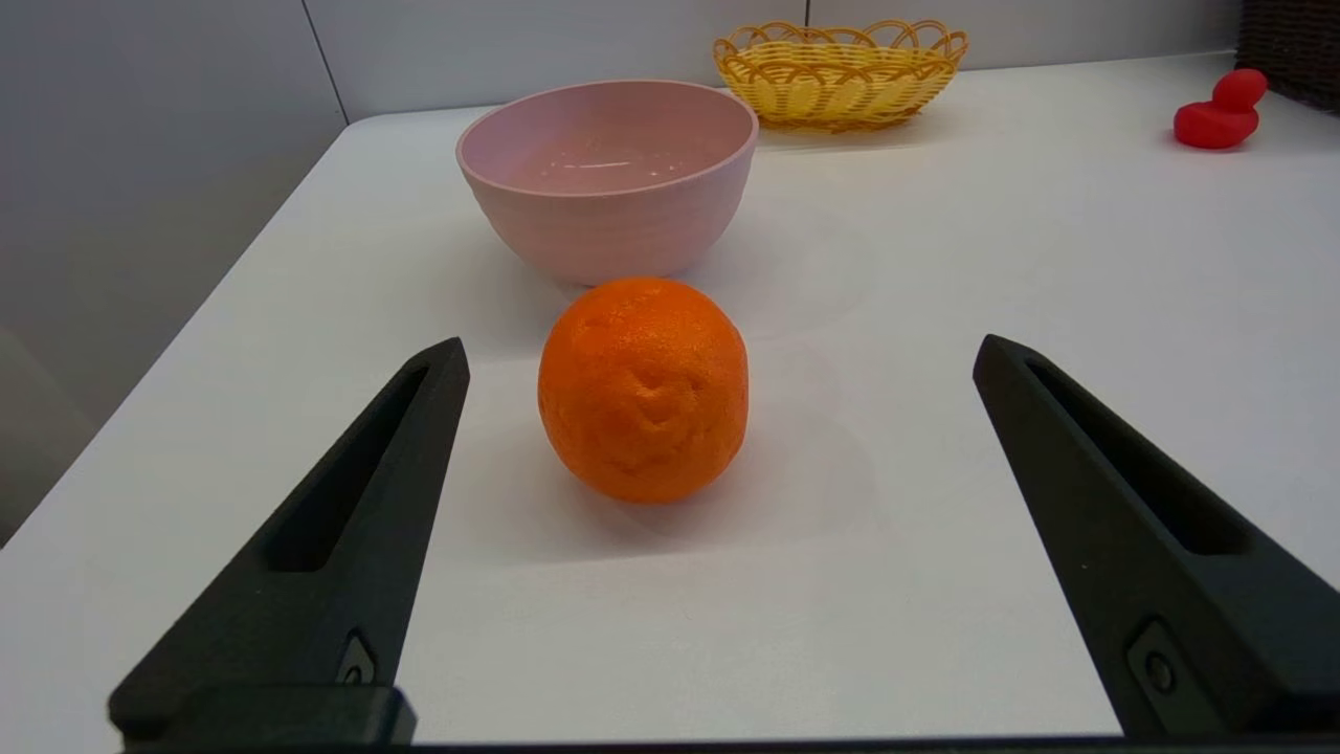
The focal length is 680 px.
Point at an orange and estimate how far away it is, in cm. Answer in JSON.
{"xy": [643, 389], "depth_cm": 20.8}
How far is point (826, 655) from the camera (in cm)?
20.5
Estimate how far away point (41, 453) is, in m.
0.82
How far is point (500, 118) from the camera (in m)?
0.37
